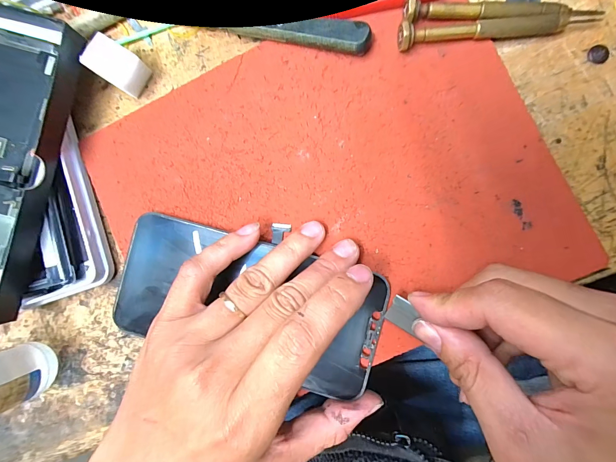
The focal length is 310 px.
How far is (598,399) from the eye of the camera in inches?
4.06

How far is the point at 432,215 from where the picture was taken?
0.589 feet

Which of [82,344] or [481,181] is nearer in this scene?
[481,181]

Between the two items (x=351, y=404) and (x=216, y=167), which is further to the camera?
(x=216, y=167)

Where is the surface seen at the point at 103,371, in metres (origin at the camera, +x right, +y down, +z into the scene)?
(-0.132, 0.091, 0.201)

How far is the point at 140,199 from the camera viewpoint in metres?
0.20

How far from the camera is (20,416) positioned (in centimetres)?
20.3

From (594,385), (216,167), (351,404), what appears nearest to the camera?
(594,385)

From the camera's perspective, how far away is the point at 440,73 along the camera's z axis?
0.18 metres

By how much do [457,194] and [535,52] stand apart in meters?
0.09

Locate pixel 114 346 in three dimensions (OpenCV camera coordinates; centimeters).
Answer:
(-12.5, 7.5, 20.1)

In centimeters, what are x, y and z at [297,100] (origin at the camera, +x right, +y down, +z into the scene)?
(-0.6, -7.9, 18.9)

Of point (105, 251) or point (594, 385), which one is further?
point (105, 251)

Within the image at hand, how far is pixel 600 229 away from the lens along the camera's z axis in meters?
0.17

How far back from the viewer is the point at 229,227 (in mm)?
190

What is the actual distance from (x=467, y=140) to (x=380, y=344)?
128mm

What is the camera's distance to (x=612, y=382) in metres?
0.10

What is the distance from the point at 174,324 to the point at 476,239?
0.17 metres

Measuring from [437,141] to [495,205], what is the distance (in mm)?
49

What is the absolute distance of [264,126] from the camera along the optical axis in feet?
0.62

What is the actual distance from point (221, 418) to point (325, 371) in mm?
71

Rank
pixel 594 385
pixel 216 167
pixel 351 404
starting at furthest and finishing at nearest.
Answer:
pixel 216 167
pixel 351 404
pixel 594 385

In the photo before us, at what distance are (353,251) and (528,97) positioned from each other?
0.447ft
